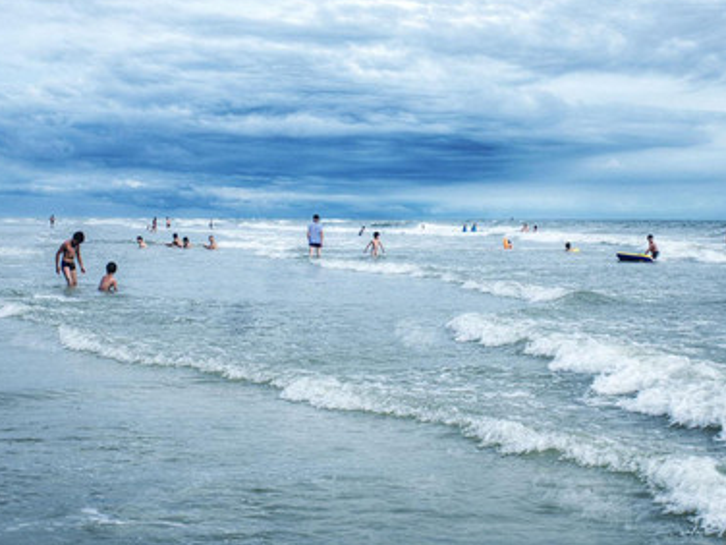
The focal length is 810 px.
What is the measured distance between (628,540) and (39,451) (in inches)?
221

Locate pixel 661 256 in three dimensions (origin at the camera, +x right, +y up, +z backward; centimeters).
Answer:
(1733, 94, -4601)

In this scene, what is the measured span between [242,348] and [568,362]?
19.0ft

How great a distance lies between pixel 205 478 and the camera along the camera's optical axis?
7.46m

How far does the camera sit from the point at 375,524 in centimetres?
629

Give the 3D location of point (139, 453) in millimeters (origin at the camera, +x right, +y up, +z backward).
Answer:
(-2180, -1759, -8231)

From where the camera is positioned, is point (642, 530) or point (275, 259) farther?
point (275, 259)

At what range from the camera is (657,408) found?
10.0 metres

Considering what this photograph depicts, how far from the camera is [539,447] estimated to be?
832cm

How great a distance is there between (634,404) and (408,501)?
467 cm

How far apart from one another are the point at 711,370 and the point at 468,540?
687 cm

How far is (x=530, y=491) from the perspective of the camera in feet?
23.2

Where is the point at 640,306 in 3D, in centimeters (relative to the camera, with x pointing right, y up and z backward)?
(728, -89, -2093)

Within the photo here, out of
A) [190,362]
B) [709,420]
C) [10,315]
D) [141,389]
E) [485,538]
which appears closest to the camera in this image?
[485,538]

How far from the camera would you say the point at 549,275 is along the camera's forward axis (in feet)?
106

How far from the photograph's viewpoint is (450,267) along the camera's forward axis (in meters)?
37.1

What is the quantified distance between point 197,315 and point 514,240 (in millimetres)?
60318

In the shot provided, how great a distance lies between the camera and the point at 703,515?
6.33 metres

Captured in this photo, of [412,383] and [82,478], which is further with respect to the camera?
[412,383]

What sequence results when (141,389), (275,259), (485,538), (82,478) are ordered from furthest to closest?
(275,259), (141,389), (82,478), (485,538)

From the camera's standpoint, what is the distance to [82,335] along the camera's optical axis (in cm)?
1614

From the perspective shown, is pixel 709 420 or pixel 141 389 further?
pixel 141 389

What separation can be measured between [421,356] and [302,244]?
174 feet
